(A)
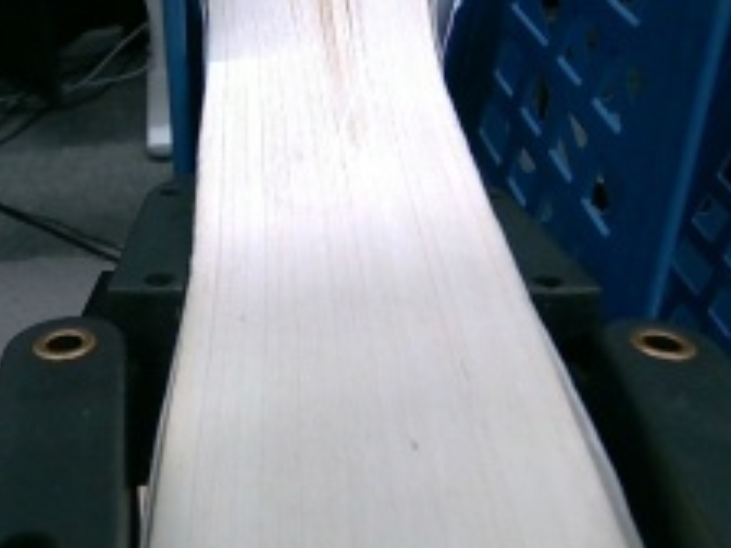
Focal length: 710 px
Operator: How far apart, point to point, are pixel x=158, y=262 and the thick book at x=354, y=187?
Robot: 0.029 metres or so.
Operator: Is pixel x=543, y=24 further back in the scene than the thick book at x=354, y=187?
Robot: yes
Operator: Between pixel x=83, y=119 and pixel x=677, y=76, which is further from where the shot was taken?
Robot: pixel x=83, y=119
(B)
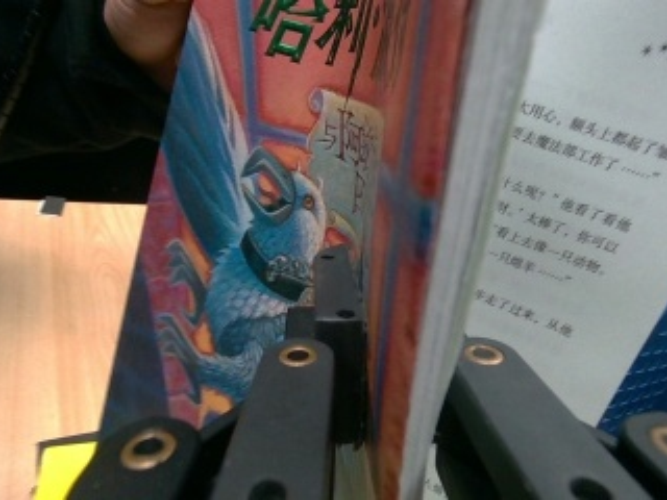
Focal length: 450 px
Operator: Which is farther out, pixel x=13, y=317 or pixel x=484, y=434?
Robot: Looks like pixel x=13, y=317.
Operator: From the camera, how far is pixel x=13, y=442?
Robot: Looks like 0.260 metres.
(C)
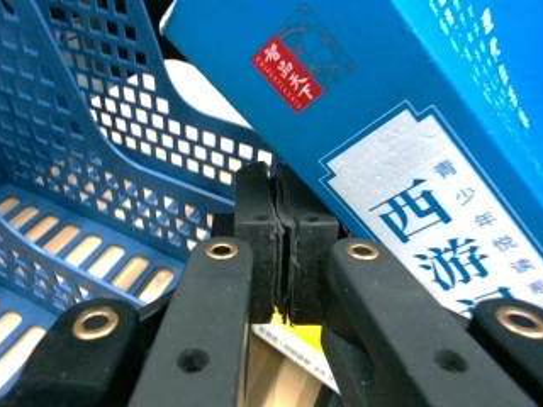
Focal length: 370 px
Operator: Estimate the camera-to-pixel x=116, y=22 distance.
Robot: Pixel x=116, y=22 sits about 0.280 metres away.
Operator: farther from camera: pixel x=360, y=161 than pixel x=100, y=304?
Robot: yes
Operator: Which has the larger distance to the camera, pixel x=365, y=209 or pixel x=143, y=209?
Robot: Pixel x=143, y=209 is the farther one.
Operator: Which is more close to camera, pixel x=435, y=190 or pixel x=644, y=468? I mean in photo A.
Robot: Pixel x=644, y=468 sits closer.
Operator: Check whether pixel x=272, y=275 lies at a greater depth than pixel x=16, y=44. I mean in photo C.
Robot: no
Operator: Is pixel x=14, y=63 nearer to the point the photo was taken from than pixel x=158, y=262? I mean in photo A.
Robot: no
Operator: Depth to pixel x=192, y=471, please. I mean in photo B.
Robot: Approximately 0.052 metres.
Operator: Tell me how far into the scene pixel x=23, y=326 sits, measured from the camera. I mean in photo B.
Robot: The camera is 0.340 metres from pixel x=23, y=326.
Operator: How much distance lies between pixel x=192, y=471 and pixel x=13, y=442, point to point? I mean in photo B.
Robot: About 0.283 metres apart.
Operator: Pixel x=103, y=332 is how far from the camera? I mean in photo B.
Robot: Approximately 0.357 metres.
